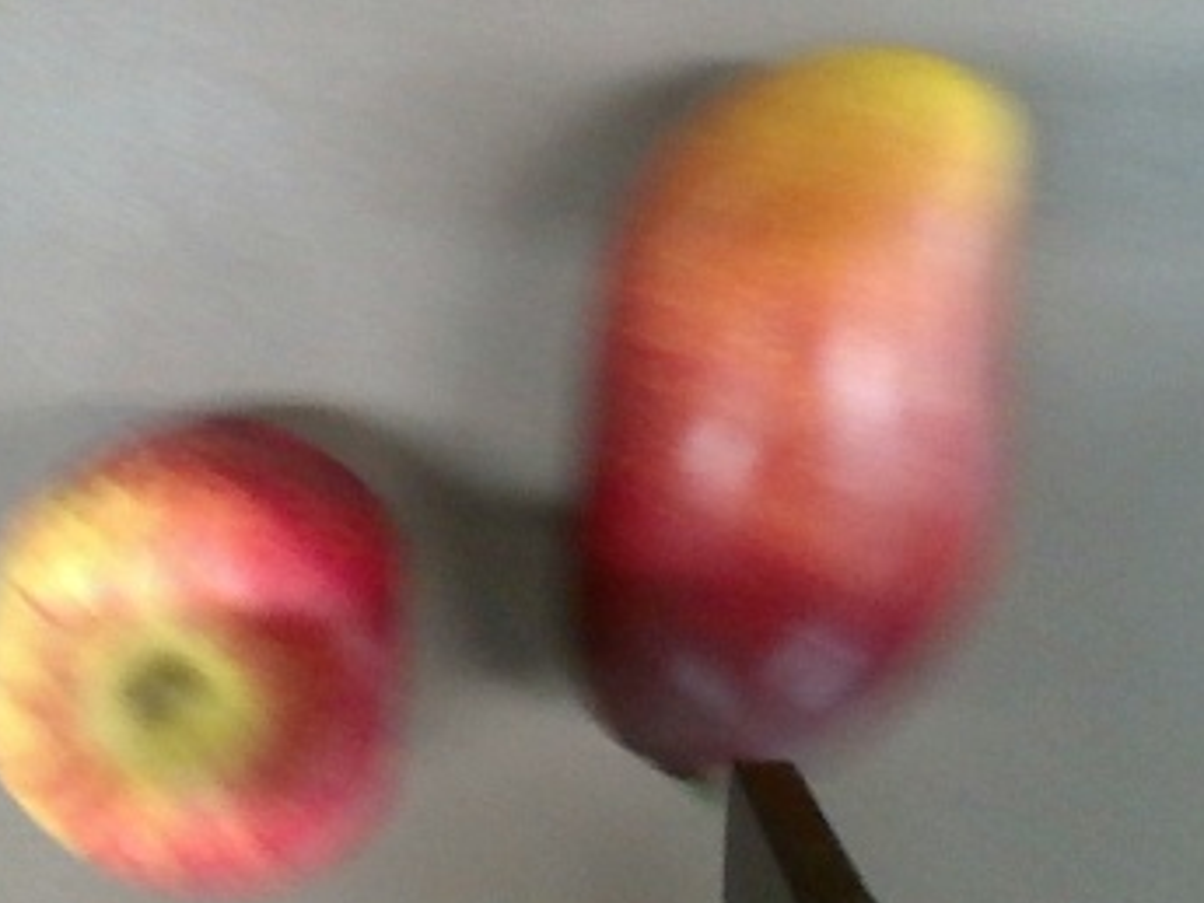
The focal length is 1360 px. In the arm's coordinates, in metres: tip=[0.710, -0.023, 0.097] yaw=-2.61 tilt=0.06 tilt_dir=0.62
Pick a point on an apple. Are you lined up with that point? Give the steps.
Apple: pixel (183, 635)
Spot straight below the gripper: (358, 707)
Offset right in the picture ≈ -0.025 m
Offset up in the picture ≈ 0.013 m
Picture right, in the arm's axes = (cos(yaw), sin(yaw)) = (cos(-2.61), sin(-2.61)) = (-0.862, -0.507)
Picture up, in the arm's axes = (-sin(yaw), cos(yaw)) = (0.507, -0.862)
Move = offset right × picture right + offset up × picture up = -0.025 × (-0.862, -0.507) + 0.013 × (0.507, -0.862) = (0.028, 0.001) m
Goal = tip + move = (0.710, -0.023) + (0.028, 0.001) = (0.738, -0.022) m
Distance to move = √(0.028² + 0.001²) = 0.028 m
Lined up (within 0.02 m)? 0.028 ≥ 0.02, so no
